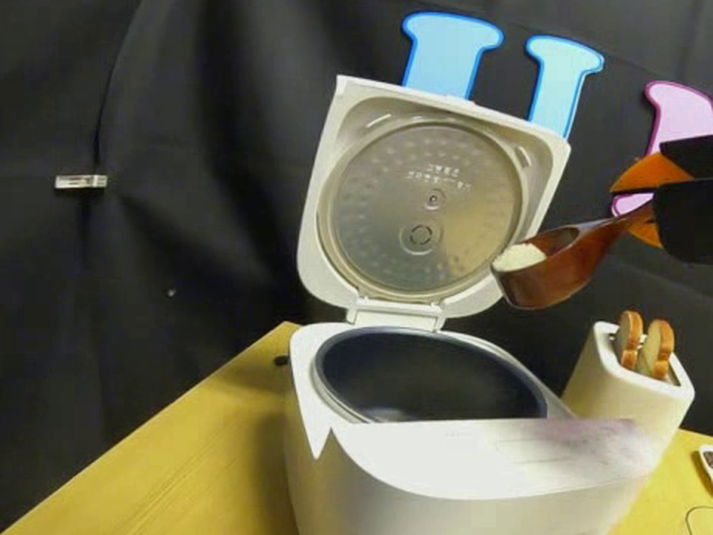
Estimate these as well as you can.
What's the z-distance of the open rice cooker at 444,465 from the camera?
Answer: 233 mm
From where this photo was taken, how far away is the point at 81,219?
Answer: 804 mm
Which is closer to the camera if you compare the point at 222,10 and the point at 619,428?
Answer: the point at 619,428
camera distance: the point at 293,296 less than the point at 315,360?
Answer: no
how far is the point at 606,10 from the open rice cooker at 444,465 in real life
Answer: 876 mm
